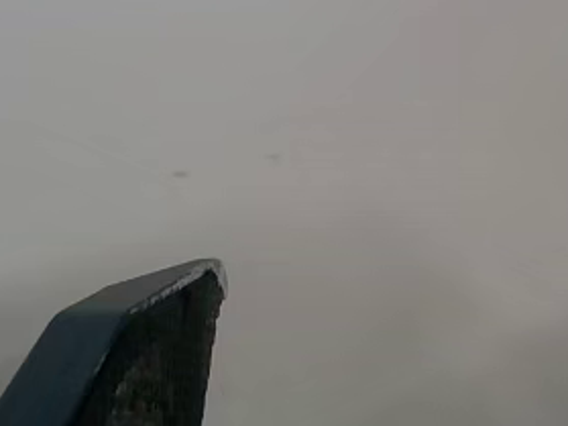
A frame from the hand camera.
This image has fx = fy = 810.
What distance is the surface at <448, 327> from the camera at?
~14 cm
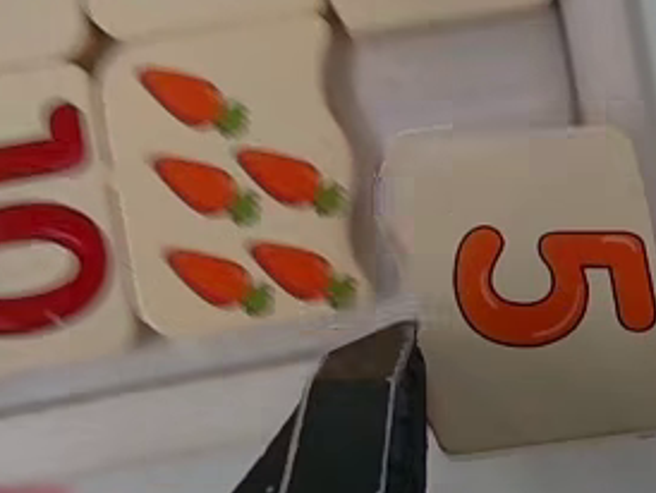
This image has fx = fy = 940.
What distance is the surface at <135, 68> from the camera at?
~12 cm
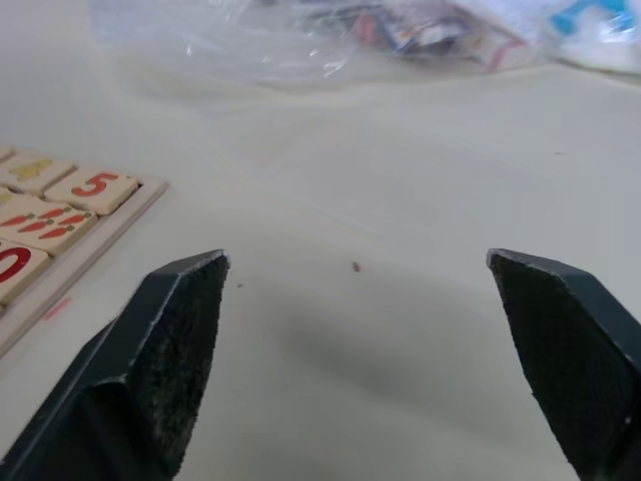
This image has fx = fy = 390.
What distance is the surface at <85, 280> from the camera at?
~16 cm
